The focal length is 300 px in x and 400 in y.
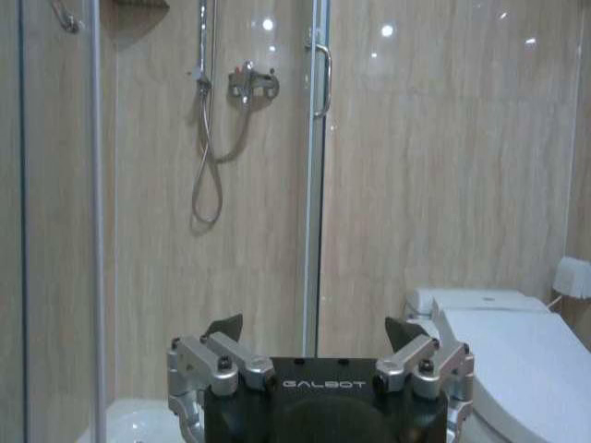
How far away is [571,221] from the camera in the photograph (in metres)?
1.30

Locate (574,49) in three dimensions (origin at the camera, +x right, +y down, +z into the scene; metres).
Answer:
(1.170, -0.562, 1.286)

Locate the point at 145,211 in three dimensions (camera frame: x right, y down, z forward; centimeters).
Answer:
(-65.2, -4.3, 127.1)

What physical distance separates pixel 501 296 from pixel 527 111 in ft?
2.12

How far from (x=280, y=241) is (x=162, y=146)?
579mm

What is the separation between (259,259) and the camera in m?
1.29

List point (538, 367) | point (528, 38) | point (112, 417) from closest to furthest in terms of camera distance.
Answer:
point (538, 367), point (112, 417), point (528, 38)

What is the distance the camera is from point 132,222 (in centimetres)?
126.9

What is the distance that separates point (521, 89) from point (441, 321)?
2.887 feet

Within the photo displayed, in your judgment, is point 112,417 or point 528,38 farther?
point 528,38

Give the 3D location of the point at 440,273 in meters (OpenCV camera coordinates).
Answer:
(0.612, 0.158, 1.308)

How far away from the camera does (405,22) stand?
1273 mm

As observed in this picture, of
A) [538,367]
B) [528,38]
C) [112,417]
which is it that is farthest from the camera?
[528,38]

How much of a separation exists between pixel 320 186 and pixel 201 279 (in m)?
0.67

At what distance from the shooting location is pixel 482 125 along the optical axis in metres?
1.30

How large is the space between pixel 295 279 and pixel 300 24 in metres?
0.80

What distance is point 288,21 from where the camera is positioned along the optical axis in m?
1.27

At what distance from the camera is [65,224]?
1.01 metres

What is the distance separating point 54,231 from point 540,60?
193.3 cm

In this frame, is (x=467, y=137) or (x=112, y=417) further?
(x=467, y=137)

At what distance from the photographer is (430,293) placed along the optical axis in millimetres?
1138

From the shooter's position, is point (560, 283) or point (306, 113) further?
point (560, 283)

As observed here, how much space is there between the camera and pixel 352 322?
129.8 cm
